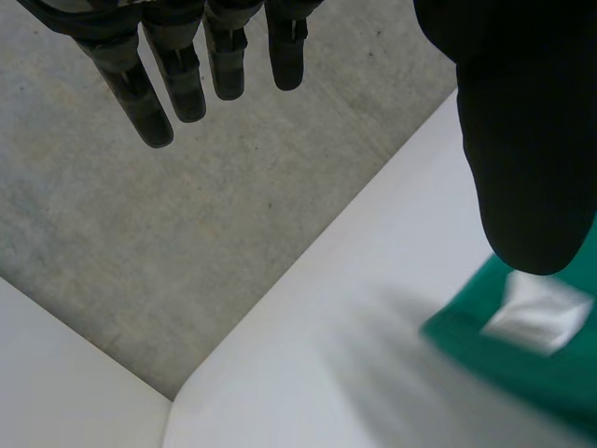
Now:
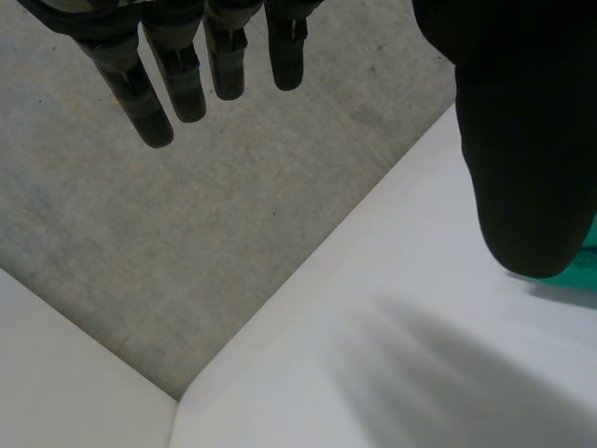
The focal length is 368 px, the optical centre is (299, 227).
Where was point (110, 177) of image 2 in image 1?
[98, 169]
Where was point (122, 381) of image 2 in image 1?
[113, 380]
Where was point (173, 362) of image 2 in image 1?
[166, 360]
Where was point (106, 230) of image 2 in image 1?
[95, 223]
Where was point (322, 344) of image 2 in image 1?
[320, 341]
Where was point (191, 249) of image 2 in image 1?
[184, 243]
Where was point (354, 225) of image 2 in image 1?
[352, 217]
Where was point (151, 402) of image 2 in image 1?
[143, 402]
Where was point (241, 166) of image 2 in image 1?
[234, 156]
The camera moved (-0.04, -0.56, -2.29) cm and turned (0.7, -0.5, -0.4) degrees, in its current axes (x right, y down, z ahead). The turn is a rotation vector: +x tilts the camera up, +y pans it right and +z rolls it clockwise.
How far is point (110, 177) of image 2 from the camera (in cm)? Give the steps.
In image 1: (98, 169)
Lens distortion: small
With the camera's turn undone = (98, 169) rotated by (-0.7, 0.5, 0.4) degrees = (103, 172)
Disparity in x = 103 − 110 = -7 px, too small to triangulate
Estimated depth ≈ 58.9 cm
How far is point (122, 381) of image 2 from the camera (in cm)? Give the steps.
In image 1: (113, 380)
Lens distortion: small
With the camera's turn undone = (113, 380) rotated by (-0.7, 0.5, 0.4) degrees = (115, 383)
Disparity in x = 115 − 122 = -7 px, too small to triangulate
Estimated depth ≈ 57.0 cm
